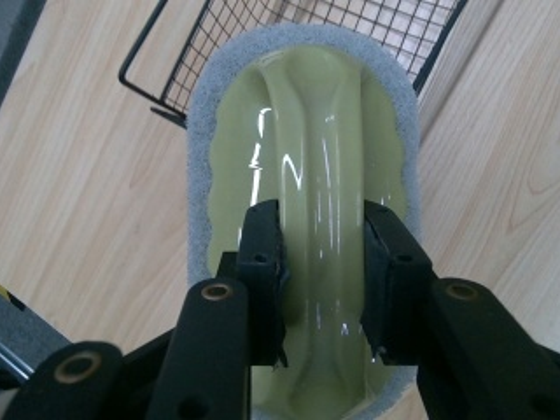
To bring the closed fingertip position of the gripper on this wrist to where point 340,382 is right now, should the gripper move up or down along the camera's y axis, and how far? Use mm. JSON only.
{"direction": "down", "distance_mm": 33}

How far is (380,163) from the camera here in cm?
11.2

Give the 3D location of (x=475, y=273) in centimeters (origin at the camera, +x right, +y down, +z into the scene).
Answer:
(14.0, 4.6, 27.3)

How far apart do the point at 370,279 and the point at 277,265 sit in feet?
0.071

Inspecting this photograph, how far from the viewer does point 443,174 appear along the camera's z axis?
27.9 centimetres

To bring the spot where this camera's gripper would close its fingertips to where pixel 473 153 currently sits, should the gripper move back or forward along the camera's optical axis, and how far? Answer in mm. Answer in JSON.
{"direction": "forward", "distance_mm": 160}

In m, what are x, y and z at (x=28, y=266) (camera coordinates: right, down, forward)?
(-0.254, 0.058, 0.379)

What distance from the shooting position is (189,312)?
6.6 centimetres

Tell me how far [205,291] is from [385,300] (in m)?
0.037

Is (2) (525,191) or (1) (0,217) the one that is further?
(1) (0,217)

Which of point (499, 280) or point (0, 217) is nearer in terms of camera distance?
point (499, 280)

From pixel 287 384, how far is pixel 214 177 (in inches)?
2.50

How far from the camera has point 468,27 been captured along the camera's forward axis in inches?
10.87

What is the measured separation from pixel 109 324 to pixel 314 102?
0.335 metres

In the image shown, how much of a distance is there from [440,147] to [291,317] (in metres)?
0.235

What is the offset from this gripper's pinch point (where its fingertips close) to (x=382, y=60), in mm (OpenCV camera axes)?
(25, -56, 10)

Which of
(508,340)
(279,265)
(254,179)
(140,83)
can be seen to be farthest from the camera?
(140,83)

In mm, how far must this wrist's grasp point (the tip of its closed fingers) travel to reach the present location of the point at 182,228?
239

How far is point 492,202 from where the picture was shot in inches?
10.64

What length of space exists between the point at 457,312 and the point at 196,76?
0.312 metres

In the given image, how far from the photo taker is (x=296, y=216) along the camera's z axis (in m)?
0.090

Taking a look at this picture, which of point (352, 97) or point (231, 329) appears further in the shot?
point (352, 97)

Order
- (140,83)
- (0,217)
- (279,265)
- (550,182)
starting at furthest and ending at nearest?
1. (0,217)
2. (140,83)
3. (550,182)
4. (279,265)

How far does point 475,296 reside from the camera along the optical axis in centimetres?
7.0

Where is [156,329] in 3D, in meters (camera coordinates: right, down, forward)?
(-0.110, 0.107, 0.338)

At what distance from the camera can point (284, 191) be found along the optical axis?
91 mm

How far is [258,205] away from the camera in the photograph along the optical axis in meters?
0.097
